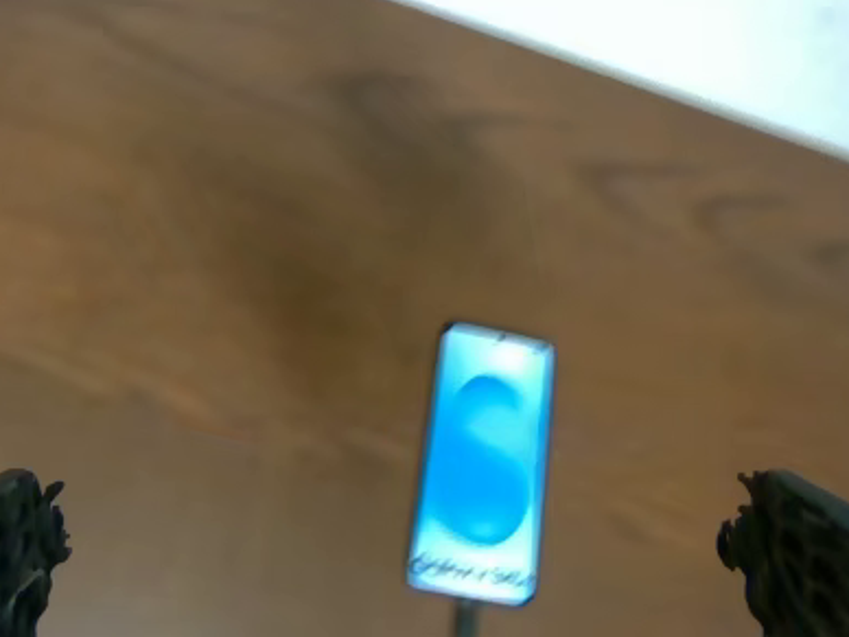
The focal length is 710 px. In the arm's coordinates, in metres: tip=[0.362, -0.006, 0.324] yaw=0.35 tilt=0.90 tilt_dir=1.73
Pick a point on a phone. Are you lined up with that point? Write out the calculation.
Phone: at (473, 557)
Spot straight below the gripper: (243, 559)
Error right in the image ≈ 0.130 m
Error up in the image ≈ 0.003 m
Image right, in the arm's axes = (cos(yaw), sin(yaw)) = (cos(0.35), sin(0.35)) = (0.939, 0.343)
Image up, in the arm's axes = (-sin(yaw), cos(yaw)) = (-0.343, 0.939)
Move = error right * image right + error up * image up = 0.130 * (0.939, 0.343) + 0.003 * (-0.343, 0.939) = (0.121, 0.047) m
Goal = tip + move = (0.362, -0.006) + (0.121, 0.047) = (0.483, 0.041) m
Distance to move = sqrt(0.121^2 + 0.047^2) = 0.130 m
Lined up (within 0.02 m)? 0.130 >= 0.02, so no
